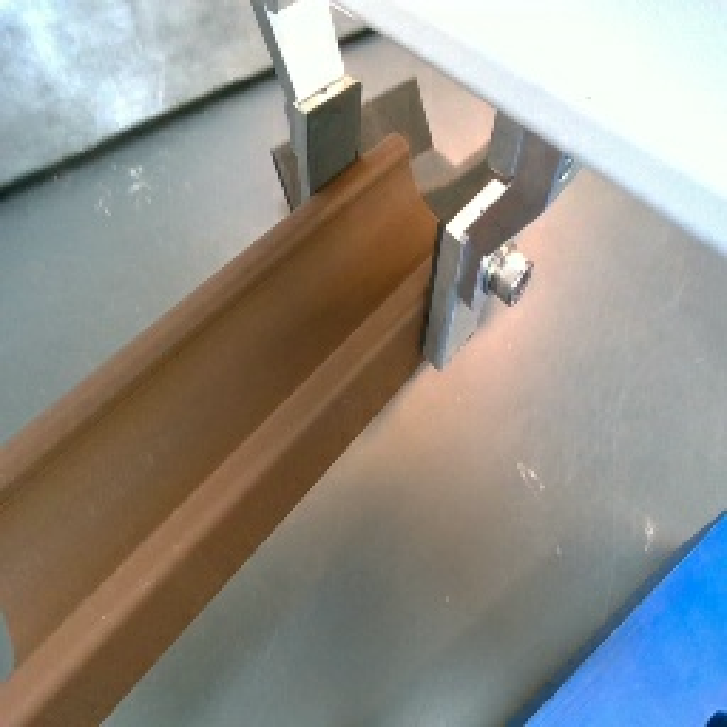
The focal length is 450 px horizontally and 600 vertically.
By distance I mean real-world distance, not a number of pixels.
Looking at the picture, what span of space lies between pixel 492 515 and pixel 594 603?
0.049 meters

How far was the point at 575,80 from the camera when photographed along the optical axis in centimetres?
6.3

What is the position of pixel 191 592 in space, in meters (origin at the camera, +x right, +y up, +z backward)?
(-0.042, -0.044, -0.115)

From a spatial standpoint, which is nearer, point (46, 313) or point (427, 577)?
point (427, 577)

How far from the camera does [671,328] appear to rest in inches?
10.34

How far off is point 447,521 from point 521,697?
59 mm

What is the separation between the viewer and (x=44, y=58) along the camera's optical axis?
0.313m

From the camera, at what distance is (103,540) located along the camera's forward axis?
0.383 feet

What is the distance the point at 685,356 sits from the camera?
9.96 inches

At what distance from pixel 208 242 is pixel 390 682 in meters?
0.224

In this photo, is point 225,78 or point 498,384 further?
point 225,78

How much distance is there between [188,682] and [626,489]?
0.208m

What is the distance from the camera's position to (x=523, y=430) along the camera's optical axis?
23.0cm

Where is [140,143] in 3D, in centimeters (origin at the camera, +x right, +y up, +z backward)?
(-16.8, 13.1, -34.5)

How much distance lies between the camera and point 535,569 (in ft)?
0.645

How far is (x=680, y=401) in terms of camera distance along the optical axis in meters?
0.238

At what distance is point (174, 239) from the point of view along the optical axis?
0.294m

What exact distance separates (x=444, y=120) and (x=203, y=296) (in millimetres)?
291

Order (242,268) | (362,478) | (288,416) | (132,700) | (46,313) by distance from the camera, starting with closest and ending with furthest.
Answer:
(288,416)
(242,268)
(132,700)
(362,478)
(46,313)

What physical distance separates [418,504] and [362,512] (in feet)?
0.089

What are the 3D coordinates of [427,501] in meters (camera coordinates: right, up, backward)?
(0.034, -0.048, -0.211)

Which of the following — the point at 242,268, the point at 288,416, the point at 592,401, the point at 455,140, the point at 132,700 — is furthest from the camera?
the point at 455,140

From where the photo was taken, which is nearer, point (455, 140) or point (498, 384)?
point (498, 384)
